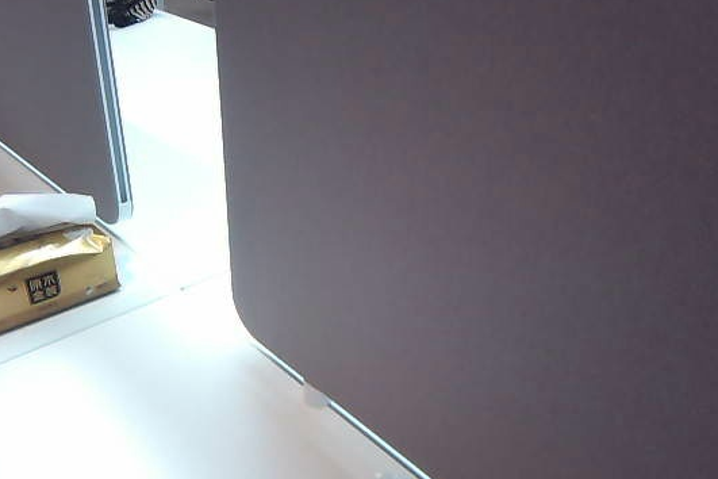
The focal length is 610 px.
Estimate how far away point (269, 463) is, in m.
0.44
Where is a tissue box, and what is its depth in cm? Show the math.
Location: (7, 283)
Endpoints: (17, 239), (44, 315)
Size in pixels = √((44 − 17)² + (315 − 239)²) = 81 px
True size ≈ 7.1 cm
Depth = focal length × true size ÷ size in pixels = 610 × 7.1 ÷ 81 = 53.5 cm
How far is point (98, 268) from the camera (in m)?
0.57
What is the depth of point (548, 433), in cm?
32.2
